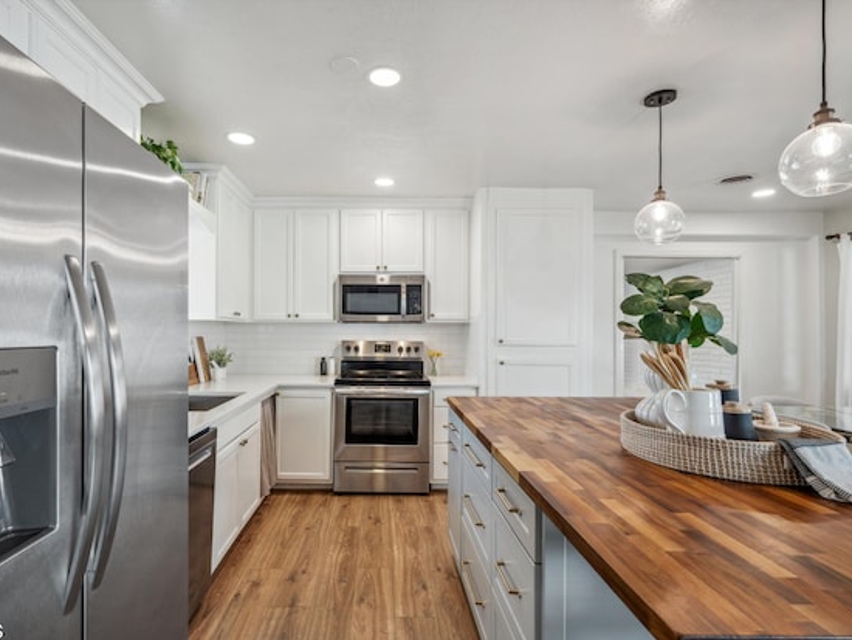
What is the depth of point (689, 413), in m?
1.22
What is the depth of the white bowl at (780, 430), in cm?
127.5
